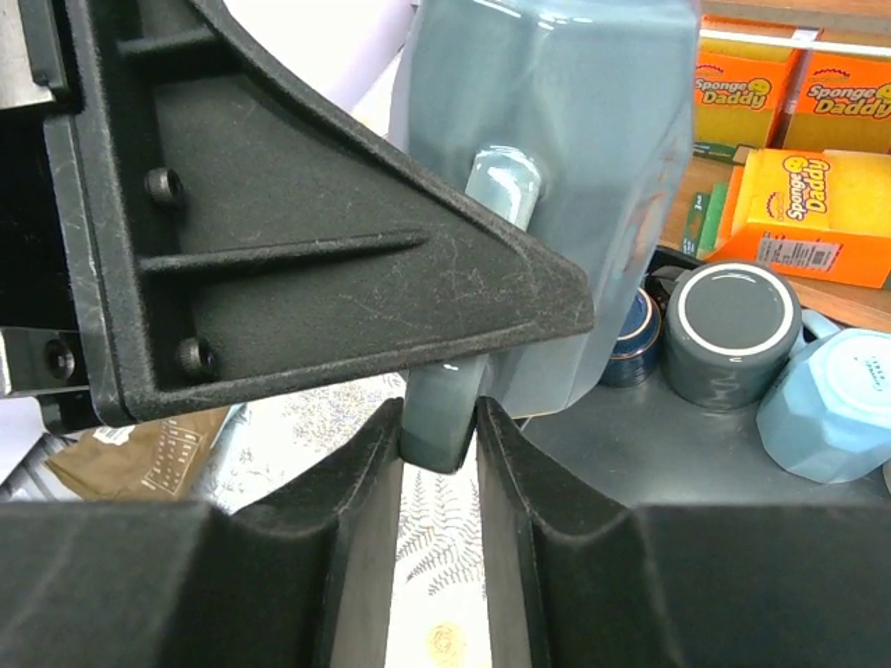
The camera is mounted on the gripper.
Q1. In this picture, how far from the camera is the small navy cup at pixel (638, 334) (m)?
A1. Along the camera's viewing axis, the small navy cup at pixel (638, 334) is 0.394 meters out.

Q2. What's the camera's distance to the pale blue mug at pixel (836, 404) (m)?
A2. Seen from the camera, the pale blue mug at pixel (836, 404) lies at a depth of 0.309 meters.

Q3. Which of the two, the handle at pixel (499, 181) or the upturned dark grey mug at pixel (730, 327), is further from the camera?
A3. Measured from the camera, the farther of the handle at pixel (499, 181) and the upturned dark grey mug at pixel (730, 327) is the upturned dark grey mug.

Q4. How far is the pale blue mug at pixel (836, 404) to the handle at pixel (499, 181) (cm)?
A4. The pale blue mug at pixel (836, 404) and the handle at pixel (499, 181) are 30.0 centimeters apart.

